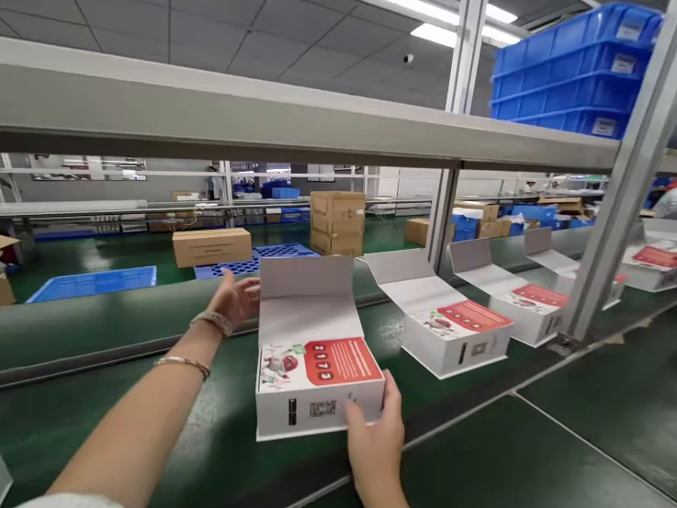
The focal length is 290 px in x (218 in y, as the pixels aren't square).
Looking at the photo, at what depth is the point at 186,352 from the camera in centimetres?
34.5

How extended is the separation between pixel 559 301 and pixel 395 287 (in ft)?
1.13

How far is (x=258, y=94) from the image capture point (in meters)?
0.17

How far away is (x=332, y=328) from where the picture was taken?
0.48 metres

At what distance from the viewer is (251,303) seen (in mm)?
493

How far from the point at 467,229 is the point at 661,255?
2.97 m

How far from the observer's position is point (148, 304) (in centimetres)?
75.3

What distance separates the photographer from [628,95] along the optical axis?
1.379 feet

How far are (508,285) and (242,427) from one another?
64.7 cm

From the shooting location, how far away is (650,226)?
11.334 ft

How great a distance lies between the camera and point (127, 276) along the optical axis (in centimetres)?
137.6

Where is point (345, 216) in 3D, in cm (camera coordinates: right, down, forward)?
(6.1, -48.8, 275.0)

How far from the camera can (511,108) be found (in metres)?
0.50

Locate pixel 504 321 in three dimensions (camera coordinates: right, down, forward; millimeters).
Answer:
(296, 157, 546)

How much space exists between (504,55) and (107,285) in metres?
1.78

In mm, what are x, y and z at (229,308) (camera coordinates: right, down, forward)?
(-163, 104, 429)
